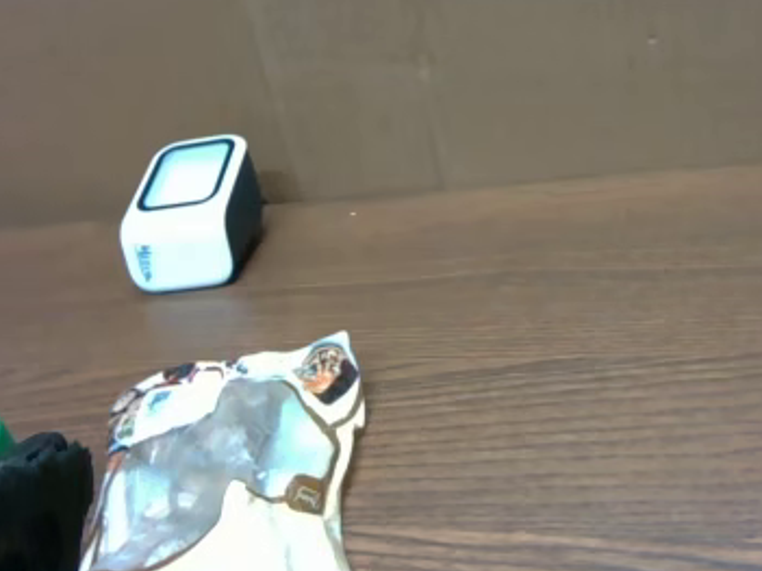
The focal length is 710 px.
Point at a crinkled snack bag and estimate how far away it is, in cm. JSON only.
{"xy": [211, 533], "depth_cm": 29.9}
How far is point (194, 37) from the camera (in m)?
0.648
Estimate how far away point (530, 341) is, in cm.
42.5
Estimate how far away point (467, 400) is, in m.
0.388
